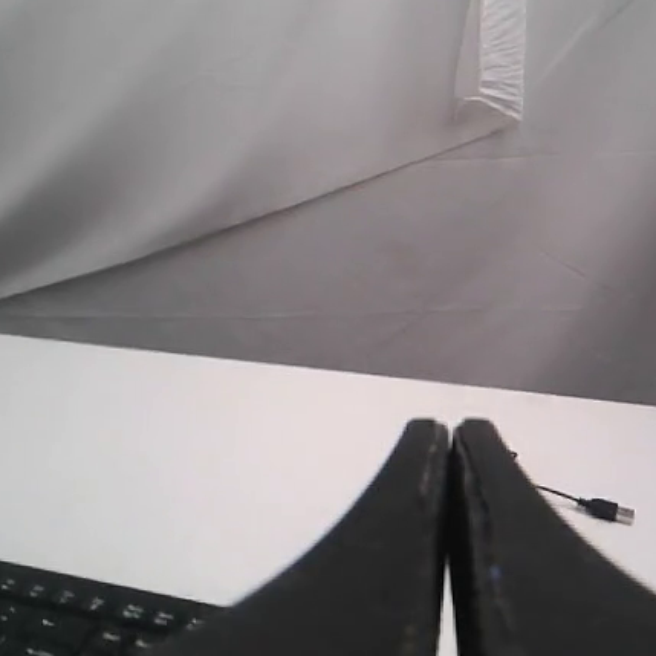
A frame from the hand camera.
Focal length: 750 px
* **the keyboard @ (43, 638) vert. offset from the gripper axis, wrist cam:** down 234mm
